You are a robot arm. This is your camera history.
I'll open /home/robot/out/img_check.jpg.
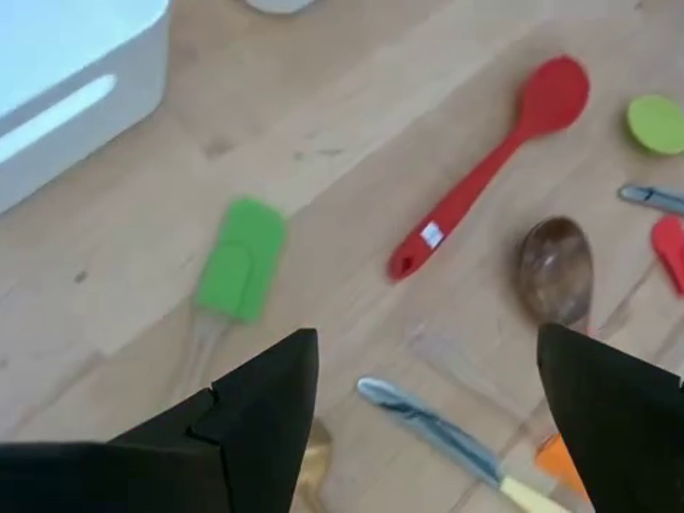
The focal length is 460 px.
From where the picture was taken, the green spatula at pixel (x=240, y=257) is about 24.3 cm away.
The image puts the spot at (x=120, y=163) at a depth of 23.7 cm.
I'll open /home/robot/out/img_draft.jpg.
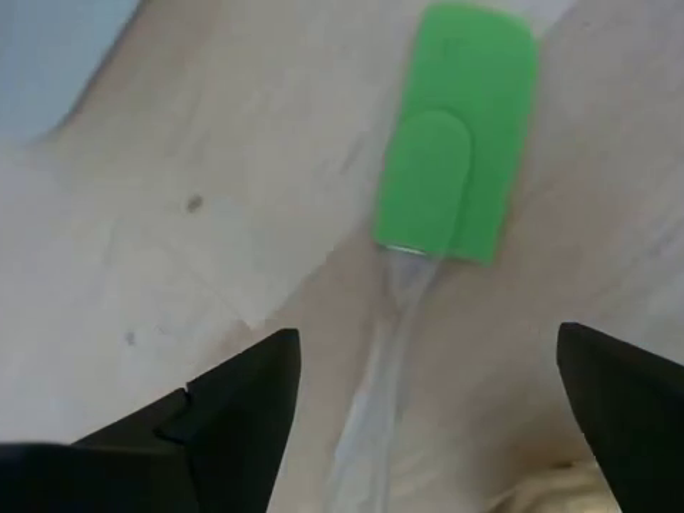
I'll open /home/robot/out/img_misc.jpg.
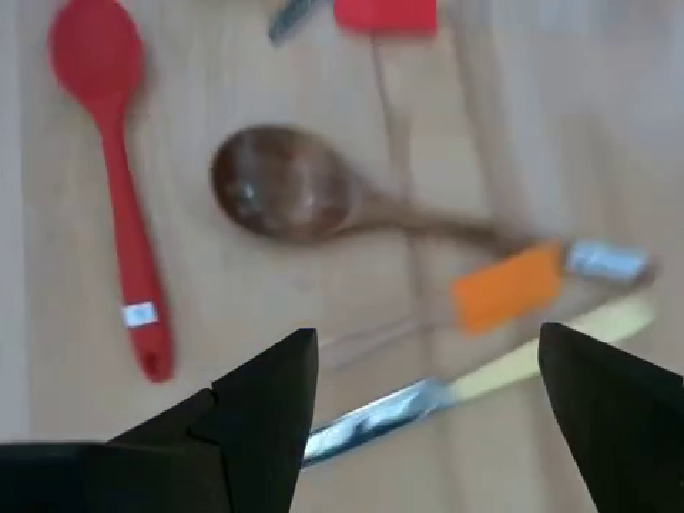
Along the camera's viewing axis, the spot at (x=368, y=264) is 23.7 cm out.
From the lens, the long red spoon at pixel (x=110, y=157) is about 23.7 cm away.
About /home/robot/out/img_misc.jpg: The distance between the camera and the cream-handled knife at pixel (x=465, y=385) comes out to 21.9 cm.
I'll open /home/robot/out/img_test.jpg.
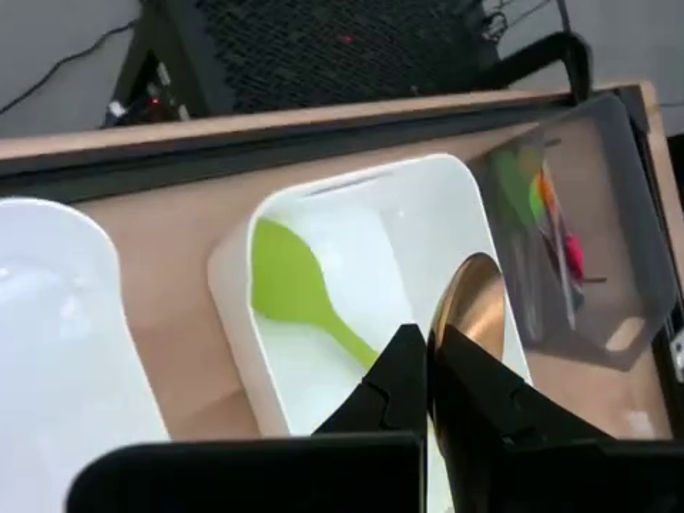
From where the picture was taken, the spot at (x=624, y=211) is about 40.0 cm away.
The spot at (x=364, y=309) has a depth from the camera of 28.9 cm.
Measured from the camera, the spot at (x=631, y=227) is 39.7 cm away.
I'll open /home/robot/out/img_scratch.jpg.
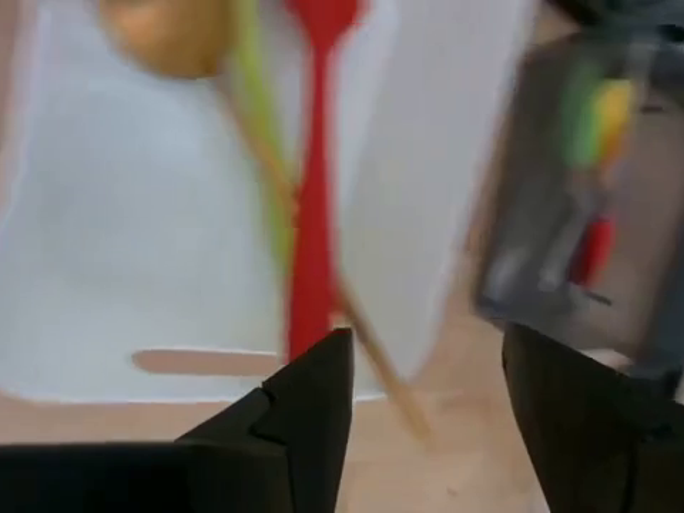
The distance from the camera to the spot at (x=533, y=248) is 28.6 cm.
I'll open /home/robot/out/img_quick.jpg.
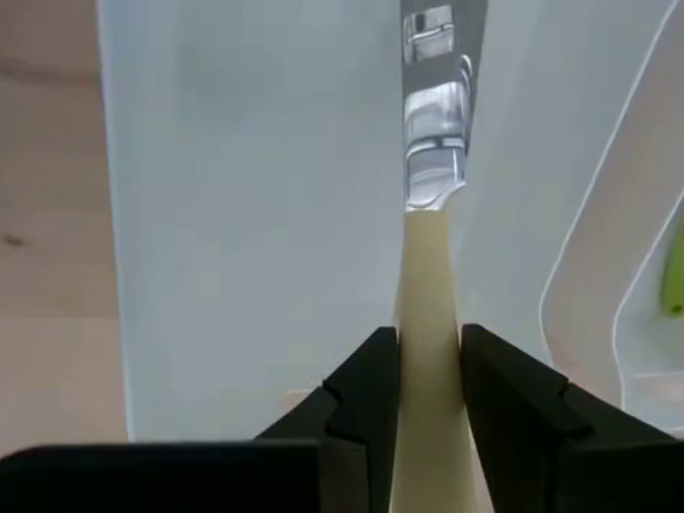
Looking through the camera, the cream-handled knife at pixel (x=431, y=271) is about 9.9 cm away.
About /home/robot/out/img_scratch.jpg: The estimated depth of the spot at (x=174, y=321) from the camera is 21.3 cm.
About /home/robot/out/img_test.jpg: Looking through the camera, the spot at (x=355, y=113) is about 28.9 cm away.
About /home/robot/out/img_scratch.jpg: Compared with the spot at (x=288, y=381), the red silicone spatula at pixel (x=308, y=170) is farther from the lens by 8.9 cm.
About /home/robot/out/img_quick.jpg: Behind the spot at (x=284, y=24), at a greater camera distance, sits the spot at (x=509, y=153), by 3.6 cm.
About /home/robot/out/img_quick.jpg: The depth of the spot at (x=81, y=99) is 15.6 cm.
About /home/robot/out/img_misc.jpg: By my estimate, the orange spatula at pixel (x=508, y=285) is 22.8 cm from the camera.
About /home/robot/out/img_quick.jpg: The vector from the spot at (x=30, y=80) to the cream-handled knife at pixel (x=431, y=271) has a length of 13.8 cm.
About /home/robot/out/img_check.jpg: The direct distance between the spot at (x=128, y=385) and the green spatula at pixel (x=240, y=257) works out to 8.0 cm.
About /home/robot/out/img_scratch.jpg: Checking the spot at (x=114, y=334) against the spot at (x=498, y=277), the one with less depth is the spot at (x=114, y=334).
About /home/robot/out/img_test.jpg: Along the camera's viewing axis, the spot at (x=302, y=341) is 26.2 cm out.
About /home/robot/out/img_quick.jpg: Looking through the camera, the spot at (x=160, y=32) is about 14.9 cm away.
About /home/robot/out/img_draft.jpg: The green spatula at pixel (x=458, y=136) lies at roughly 11.5 cm from the camera.
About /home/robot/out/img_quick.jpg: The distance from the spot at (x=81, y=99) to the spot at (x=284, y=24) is 7.0 cm.
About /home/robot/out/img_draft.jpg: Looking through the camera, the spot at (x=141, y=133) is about 13.9 cm away.
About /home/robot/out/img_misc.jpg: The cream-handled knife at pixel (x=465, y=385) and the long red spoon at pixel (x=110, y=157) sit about 20.7 cm from each other.
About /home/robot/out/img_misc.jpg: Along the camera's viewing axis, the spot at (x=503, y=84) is 25.9 cm out.
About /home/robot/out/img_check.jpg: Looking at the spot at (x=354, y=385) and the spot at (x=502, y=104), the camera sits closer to the spot at (x=354, y=385).
